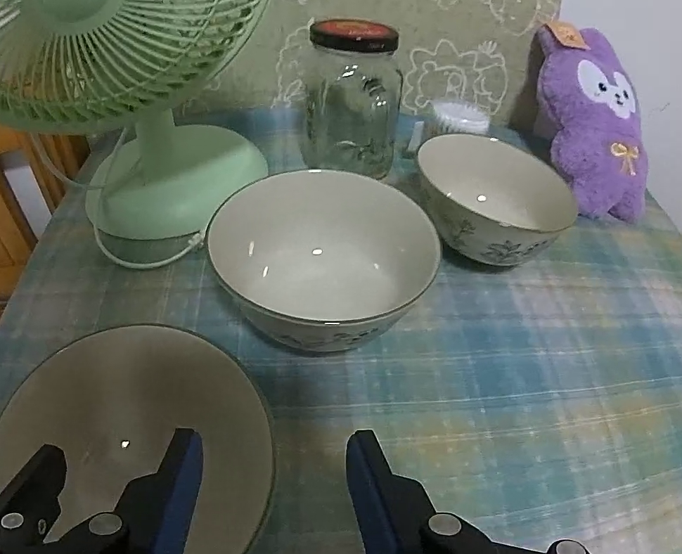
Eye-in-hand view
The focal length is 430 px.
**Question:** What distance separates point (420, 342) from the camera (m)?
**Answer:** 0.277m from the camera.

**Question:** point (486, 152) vs point (522, 508), which is further away
**Answer:** Point (486, 152) is the farther one.

**Question:** Along the viewing direction, how far away is point (77, 537) (m)?
**Answer:** The depth is 0.058m.

